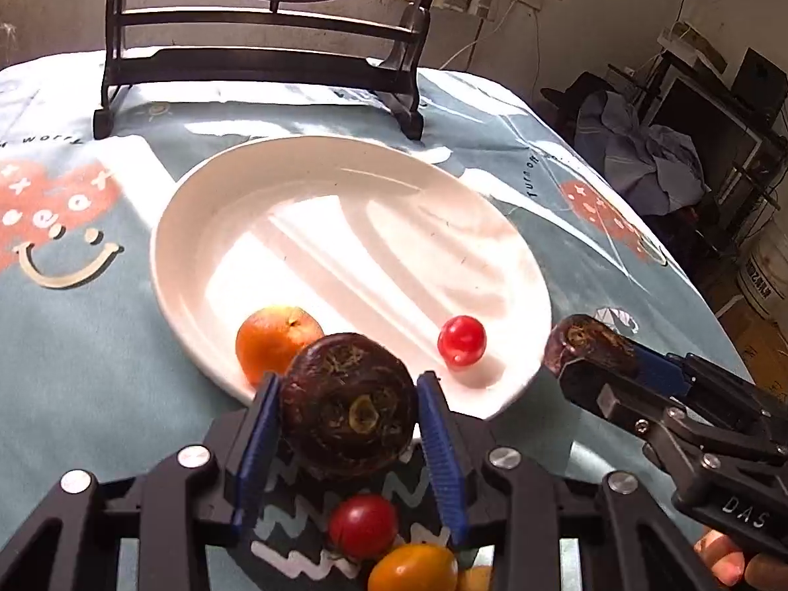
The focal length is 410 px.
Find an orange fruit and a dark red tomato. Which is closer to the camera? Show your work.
Orange fruit: pixel (272, 333), depth ≈ 17.6 cm
Dark red tomato: pixel (364, 524), depth ≈ 14.4 cm
Comparison: 14.4 < 17.6
Answer: dark red tomato
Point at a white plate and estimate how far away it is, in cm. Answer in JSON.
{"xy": [353, 231], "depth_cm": 29.6}
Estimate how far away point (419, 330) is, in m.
0.244
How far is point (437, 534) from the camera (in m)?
0.167
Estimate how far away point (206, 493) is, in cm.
7.0
